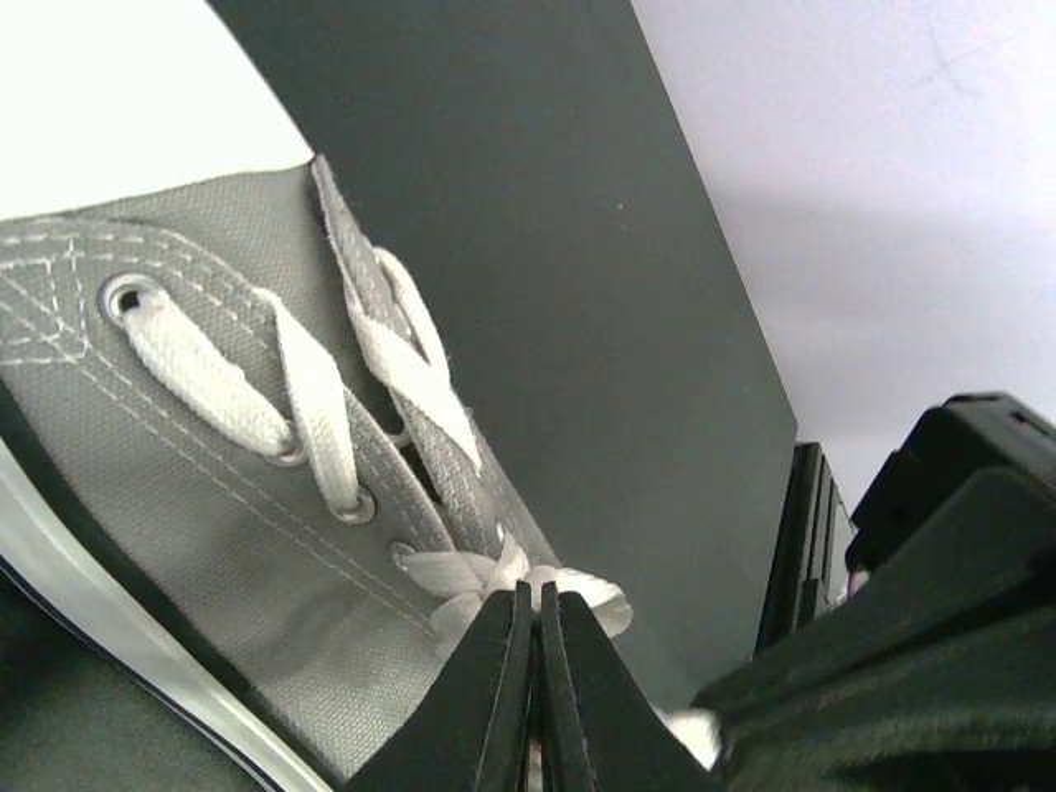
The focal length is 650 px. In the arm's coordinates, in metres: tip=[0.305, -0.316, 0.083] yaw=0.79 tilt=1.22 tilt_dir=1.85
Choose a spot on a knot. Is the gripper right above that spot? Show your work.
Knot: pixel (456, 576)
Going straight down, the gripper lands at: (346, 646)
Error right in the image ≈ 0.004 m
Error up in the image ≈ 0.011 m
Image right, in the arm's axes = (cos(yaw), sin(yaw)) = (cos(0.79), sin(0.79)) = (0.704, 0.710)
Image up, in the arm's axes = (-sin(yaw), cos(yaw)) = (-0.710, 0.704)
Move = error right * image right + error up * image up = 0.004 * (0.704, 0.710) + 0.011 * (-0.710, 0.704) = (-0.005, 0.011) m
Goal = tip + move = (0.305, -0.316) + (-0.005, 0.011) = (0.300, -0.305) m
Distance to move = sqrt((-0.005)^2 + 0.011^2) = 0.012 m
Lined up (within 0.02 m)? 0.012 < 0.02, so yes
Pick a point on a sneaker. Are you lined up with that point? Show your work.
Sneaker: pixel (258, 502)
Going straight down, the gripper lands at: (346, 646)
Error right in the image ≈ -0.023 m
Error up in the image ≈ 0.021 m
Image right, in the arm's axes = (cos(yaw), sin(yaw)) = (cos(0.79), sin(0.79)) = (0.704, 0.710)
Image up, in the arm's axes = (-sin(yaw), cos(yaw)) = (-0.710, 0.704)
Move = error right * image right + error up * image up = -0.023 * (0.704, 0.710) + 0.021 * (-0.710, 0.704) = (-0.031, -0.002) m
Goal = tip + move = (0.305, -0.316) + (-0.031, -0.002) = (0.274, -0.318) m
Distance to move = sqrt((-0.031)^2 + (-0.002)^2) = 0.031 m
Lined up (within 0.02 m)? 0.031 >= 0.02, so no
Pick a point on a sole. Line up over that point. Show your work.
Sole: pixel (60, 576)
Going straight down, the gripper lands at: (346, 646)
Error right in the image ≈ -0.044 m
Error up in the image ≈ 0.006 m
Image right, in the arm's axes = (cos(yaw), sin(yaw)) = (cos(0.79), sin(0.79)) = (0.704, 0.710)
Image up, in the arm's axes = (-sin(yaw), cos(yaw)) = (-0.710, 0.704)
Move = error right * image right + error up * image up = -0.044 * (0.704, 0.710) + 0.006 * (-0.710, 0.704) = (-0.035, -0.027) m
Goal = tip + move = (0.305, -0.316) + (-0.035, -0.027) = (0.270, -0.343) m
Distance to move = sqrt((-0.035)^2 + (-0.027)^2) = 0.044 m
Already lined up (within 0.02 m)? 0.044 >= 0.02, so no
